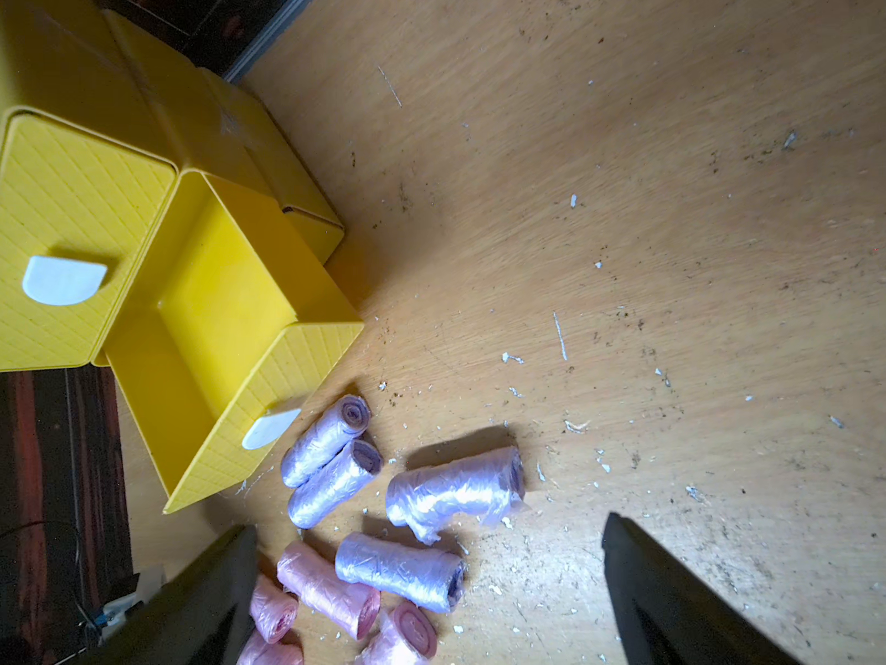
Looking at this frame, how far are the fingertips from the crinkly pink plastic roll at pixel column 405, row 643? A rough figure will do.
10 in from the fingertips.
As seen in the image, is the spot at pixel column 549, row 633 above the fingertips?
No.
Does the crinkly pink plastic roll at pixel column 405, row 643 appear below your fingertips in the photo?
Yes.
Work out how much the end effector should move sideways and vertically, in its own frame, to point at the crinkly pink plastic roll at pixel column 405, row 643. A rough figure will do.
Go 1 in to the left and 9 in down.
